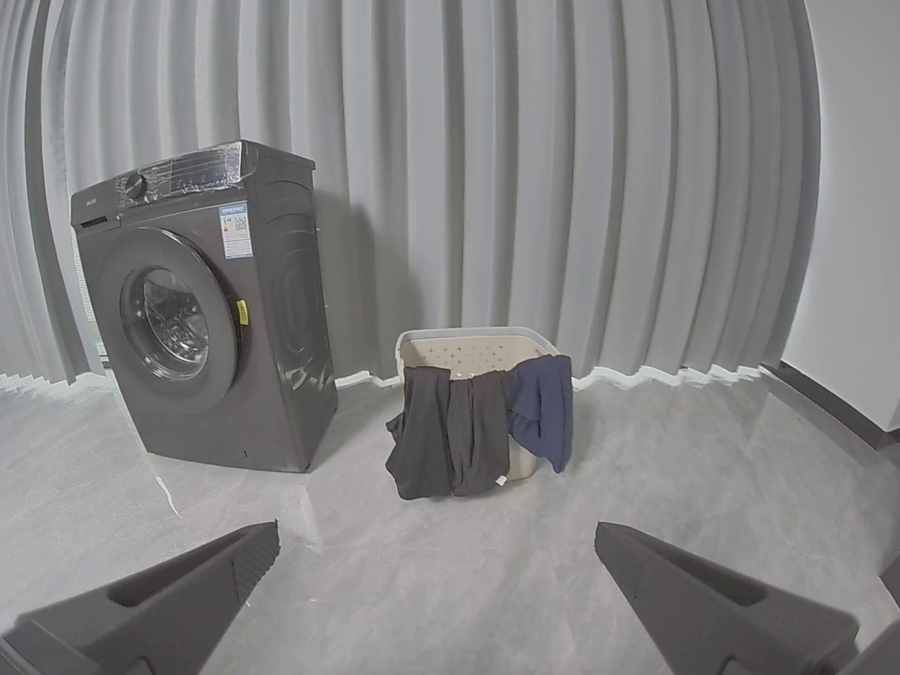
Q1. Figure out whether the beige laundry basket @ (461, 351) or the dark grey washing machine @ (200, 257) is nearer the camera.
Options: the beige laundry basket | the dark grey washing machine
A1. the dark grey washing machine

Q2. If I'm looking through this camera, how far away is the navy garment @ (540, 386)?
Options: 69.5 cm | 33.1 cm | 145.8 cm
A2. 69.5 cm

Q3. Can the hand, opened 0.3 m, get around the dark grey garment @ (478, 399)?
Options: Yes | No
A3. Yes

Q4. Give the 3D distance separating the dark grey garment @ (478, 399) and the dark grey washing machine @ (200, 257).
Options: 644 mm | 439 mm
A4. 644 mm

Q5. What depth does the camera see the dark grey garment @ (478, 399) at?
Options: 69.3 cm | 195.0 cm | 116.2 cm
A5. 69.3 cm

